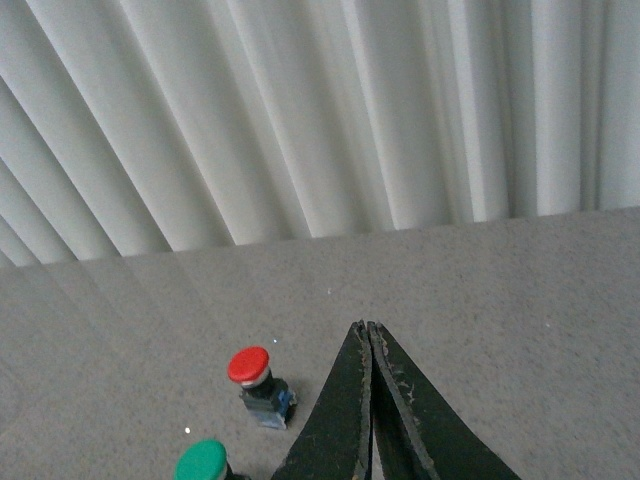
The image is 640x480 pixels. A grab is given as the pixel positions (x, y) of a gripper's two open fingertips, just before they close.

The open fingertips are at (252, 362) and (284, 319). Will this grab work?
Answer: No

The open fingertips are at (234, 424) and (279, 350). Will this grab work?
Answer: Yes

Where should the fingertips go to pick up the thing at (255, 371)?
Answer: [[245, 422], [272, 353]]

